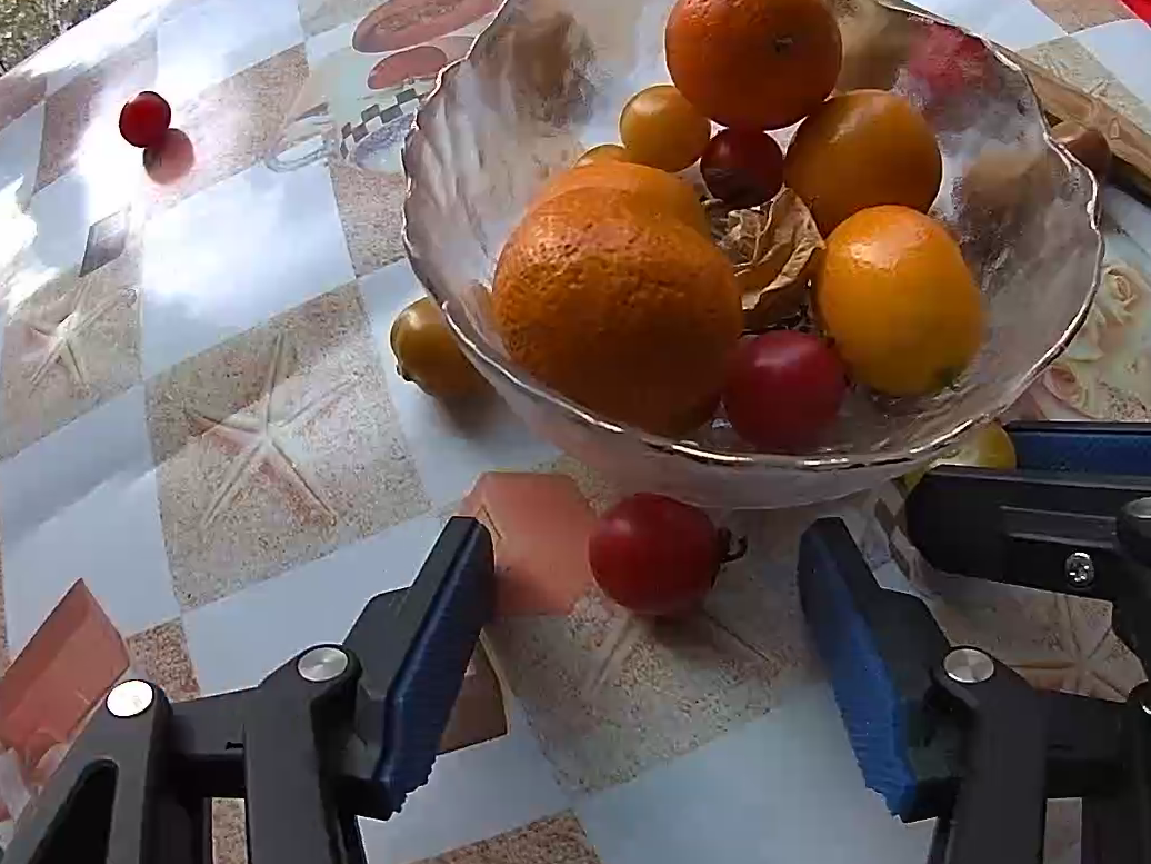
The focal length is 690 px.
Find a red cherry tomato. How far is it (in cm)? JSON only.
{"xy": [656, 554], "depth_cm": 10.8}
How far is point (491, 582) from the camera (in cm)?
11.7
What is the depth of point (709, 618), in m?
0.118
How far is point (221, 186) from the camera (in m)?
0.175
